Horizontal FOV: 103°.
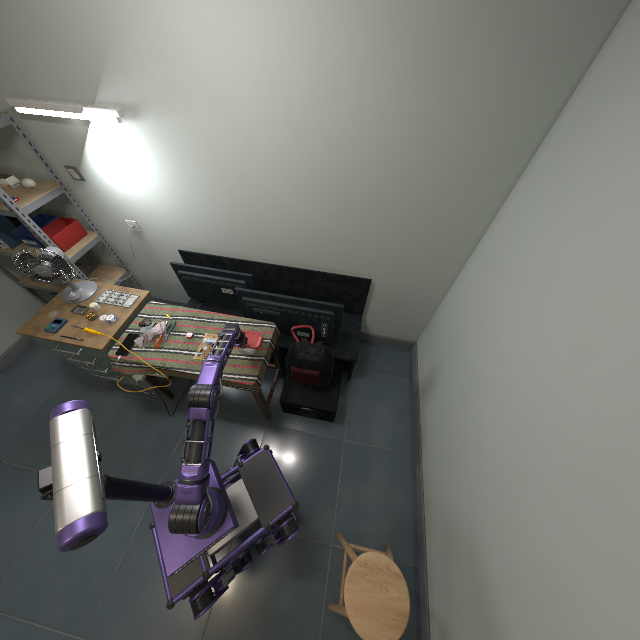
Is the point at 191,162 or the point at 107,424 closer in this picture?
the point at 191,162

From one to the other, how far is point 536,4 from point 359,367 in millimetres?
2086

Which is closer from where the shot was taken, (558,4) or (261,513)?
(558,4)

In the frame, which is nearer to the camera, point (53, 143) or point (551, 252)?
point (551, 252)

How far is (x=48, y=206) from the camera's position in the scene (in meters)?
1.90

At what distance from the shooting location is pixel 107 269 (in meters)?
2.27

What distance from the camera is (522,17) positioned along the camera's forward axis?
2.747 ft

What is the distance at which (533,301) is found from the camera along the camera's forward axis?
3.181ft

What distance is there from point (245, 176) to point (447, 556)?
2252mm

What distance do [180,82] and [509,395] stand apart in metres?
1.96

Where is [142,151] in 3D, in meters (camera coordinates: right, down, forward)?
(-1.004, -0.953, 1.432)

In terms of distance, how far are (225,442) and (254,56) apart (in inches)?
86.84

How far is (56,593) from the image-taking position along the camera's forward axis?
1.40 metres

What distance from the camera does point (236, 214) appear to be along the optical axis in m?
1.64

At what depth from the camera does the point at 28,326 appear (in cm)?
156.0

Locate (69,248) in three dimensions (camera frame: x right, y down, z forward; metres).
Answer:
(-1.833, -0.523, 1.853)

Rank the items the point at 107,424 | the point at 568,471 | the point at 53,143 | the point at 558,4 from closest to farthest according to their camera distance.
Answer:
the point at 568,471 → the point at 558,4 → the point at 53,143 → the point at 107,424

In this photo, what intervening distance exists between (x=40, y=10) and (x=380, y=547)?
3126 mm

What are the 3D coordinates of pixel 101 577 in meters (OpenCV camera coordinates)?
(-1.248, 1.470, 1.446)

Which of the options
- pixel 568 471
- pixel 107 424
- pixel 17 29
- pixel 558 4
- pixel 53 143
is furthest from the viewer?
pixel 107 424

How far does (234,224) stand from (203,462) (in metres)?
1.43

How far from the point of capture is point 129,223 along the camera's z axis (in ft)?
6.12

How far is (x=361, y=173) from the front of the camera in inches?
51.39
